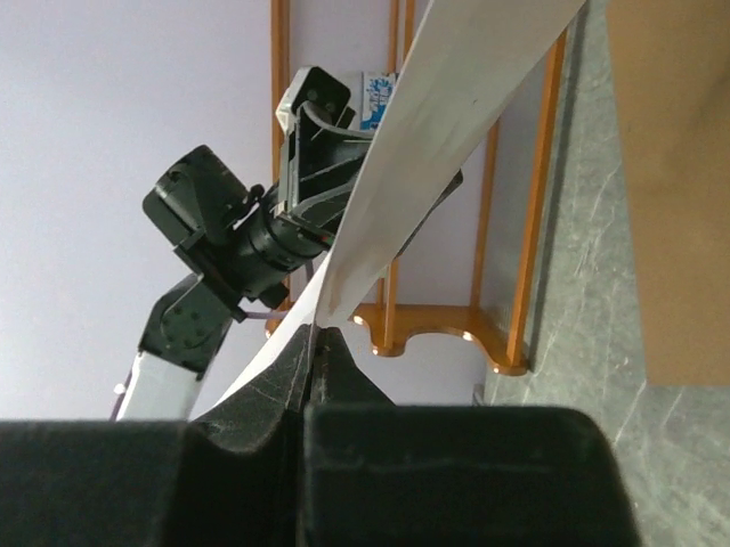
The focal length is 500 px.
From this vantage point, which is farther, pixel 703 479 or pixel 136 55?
pixel 136 55

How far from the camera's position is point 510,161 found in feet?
2.015

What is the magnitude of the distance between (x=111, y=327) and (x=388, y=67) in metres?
0.550

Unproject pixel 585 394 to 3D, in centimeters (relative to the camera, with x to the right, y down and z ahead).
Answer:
(19.3, 10.7, 44.3)

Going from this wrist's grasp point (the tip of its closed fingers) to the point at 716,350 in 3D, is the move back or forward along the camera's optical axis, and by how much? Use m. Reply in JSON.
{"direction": "forward", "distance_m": 0.140}

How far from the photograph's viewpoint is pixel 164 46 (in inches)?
24.46

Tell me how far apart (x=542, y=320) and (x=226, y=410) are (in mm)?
504

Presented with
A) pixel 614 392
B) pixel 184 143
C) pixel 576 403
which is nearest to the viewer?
pixel 614 392

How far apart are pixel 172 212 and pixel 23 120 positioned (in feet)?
1.489

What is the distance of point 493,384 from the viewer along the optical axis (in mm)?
691

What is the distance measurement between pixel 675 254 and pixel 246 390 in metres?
0.325

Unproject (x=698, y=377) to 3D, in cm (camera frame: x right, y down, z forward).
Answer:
(19.9, 6.2, 30.4)

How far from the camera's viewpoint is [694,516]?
1.014 feet

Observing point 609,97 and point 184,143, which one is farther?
point 184,143

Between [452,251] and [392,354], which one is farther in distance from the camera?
[452,251]

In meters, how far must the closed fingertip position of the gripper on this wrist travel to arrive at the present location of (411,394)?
0.648

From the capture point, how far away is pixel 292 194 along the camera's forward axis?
12.08 inches

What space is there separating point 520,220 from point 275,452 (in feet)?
1.867

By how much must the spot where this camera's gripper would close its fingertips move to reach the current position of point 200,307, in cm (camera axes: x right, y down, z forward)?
(-11.2, 0.8, 22.1)

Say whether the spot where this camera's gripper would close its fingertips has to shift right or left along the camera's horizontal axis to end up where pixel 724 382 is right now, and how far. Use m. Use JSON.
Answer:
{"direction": "right", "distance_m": 0.213}

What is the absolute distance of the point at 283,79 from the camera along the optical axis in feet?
2.008

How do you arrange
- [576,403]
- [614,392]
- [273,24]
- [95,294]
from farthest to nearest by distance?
[95,294] > [273,24] > [576,403] > [614,392]

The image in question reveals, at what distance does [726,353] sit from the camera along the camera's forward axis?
283 mm

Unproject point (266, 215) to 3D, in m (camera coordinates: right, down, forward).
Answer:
(-0.071, -0.041, 0.352)

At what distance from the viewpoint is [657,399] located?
34.5 centimetres

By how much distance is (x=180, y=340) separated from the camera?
0.378m

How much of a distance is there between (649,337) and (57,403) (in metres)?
0.825
